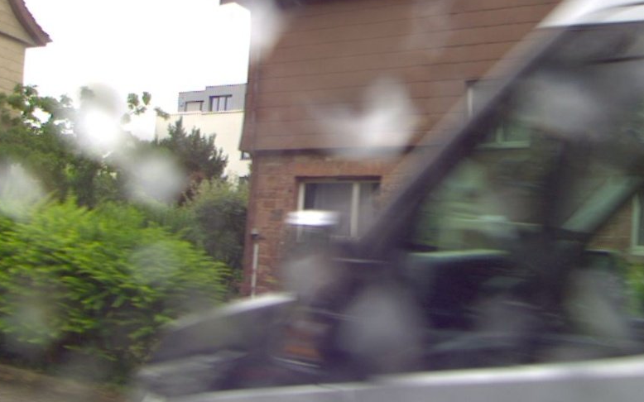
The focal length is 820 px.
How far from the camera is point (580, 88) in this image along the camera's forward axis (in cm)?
165

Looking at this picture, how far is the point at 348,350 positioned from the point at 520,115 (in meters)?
0.62

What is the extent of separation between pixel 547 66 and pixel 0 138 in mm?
21329

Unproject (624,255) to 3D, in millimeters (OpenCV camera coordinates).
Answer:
(616, 110, 1682)

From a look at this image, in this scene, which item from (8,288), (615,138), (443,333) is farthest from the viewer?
(8,288)

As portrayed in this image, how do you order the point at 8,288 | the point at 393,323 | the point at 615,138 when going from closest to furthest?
the point at 615,138
the point at 393,323
the point at 8,288

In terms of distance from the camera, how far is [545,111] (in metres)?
1.73

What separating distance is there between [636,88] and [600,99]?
89 millimetres

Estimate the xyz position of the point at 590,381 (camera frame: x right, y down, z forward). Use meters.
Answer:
(0.54, 0.35, 1.65)

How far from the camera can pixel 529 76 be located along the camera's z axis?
1.79 meters

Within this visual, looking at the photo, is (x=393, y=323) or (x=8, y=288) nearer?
(x=393, y=323)

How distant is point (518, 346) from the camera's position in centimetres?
174

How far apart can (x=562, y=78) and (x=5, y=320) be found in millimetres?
7354

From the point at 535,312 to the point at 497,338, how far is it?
1.09ft

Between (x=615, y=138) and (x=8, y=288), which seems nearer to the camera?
(x=615, y=138)

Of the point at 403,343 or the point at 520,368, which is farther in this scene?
the point at 403,343

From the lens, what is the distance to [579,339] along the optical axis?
1.68m

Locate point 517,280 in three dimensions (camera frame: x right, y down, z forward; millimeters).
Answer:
(443, 175, 1853)

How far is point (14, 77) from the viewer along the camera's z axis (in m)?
23.4

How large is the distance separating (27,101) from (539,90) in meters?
21.2

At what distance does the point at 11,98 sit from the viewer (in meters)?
21.2

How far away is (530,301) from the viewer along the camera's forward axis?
1.74m

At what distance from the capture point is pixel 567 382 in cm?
160
